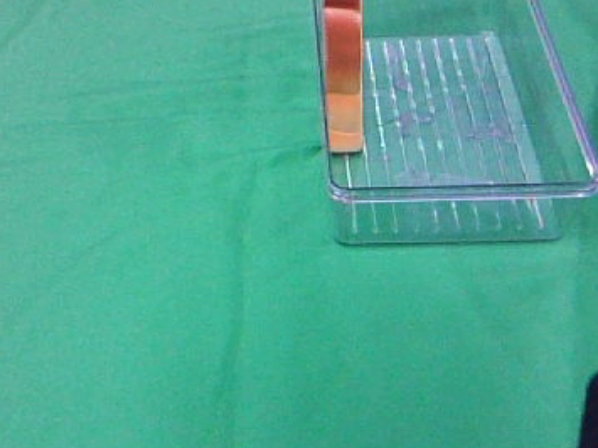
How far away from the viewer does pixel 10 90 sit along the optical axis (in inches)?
20.78

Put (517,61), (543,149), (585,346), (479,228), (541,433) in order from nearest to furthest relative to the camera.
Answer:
1. (541,433)
2. (585,346)
3. (479,228)
4. (543,149)
5. (517,61)

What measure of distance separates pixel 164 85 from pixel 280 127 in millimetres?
85

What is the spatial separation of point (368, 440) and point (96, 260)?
172mm

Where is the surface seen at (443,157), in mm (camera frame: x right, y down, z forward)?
(84, -39, 491)

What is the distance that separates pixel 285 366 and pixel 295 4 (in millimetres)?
287

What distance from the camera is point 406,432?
38.4 cm

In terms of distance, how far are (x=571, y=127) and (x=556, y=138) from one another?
2.6 cm

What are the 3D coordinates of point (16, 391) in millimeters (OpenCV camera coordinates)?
(-136, 80, 394)

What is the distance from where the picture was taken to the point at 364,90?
52.8 centimetres

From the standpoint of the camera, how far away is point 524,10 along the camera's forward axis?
515 millimetres

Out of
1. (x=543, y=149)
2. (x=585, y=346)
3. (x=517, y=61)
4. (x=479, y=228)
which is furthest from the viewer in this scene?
(x=517, y=61)

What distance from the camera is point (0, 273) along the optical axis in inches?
17.19

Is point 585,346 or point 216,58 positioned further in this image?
point 216,58

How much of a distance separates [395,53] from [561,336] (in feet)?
0.732

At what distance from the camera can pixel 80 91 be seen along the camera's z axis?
527 millimetres

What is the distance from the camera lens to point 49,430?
38.2cm

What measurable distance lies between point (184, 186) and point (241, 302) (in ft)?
0.288

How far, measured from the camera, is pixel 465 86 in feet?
1.739

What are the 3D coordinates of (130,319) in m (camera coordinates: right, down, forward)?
(-0.086, 0.048, 0.419)

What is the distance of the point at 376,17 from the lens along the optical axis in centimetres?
55.6

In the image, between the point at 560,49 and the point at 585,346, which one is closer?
the point at 585,346
